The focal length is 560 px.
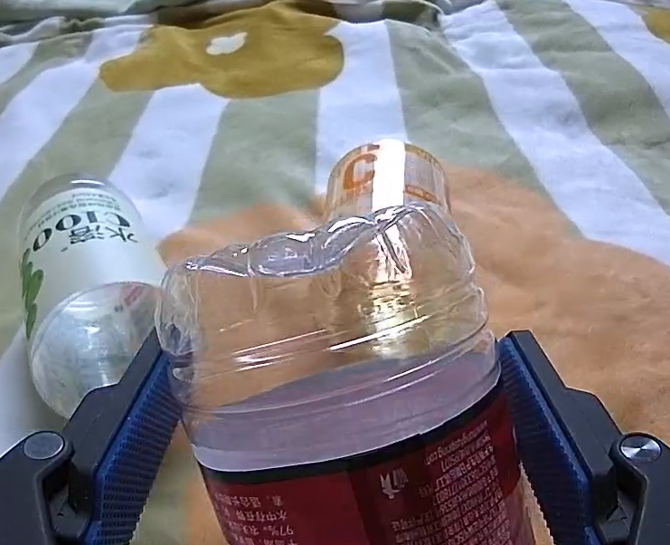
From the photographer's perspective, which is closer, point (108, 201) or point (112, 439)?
point (112, 439)

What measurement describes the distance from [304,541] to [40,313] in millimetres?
122

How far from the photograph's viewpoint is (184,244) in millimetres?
285

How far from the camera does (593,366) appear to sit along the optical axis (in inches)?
8.59

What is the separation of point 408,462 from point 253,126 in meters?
0.342

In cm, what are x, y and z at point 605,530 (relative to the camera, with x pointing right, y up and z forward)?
(4.0, -4.0, 7.1)

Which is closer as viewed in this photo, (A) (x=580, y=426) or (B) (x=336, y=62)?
(A) (x=580, y=426)

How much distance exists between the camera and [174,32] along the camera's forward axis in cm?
54.1

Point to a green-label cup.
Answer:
(76, 275)

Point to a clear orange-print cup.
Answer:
(389, 185)

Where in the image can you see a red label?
[371, 501]

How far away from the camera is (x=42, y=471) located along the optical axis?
0.245 ft

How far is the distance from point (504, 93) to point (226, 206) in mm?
264

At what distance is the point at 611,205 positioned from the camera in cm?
31.7

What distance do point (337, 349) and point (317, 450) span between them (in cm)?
1.8

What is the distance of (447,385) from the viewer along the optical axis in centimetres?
9.5

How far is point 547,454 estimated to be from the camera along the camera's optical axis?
0.296 ft

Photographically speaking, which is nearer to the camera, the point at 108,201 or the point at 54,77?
the point at 108,201

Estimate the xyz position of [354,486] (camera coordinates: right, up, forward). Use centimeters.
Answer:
(0.3, -3.5, 8.7)

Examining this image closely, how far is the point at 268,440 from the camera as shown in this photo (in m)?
0.092
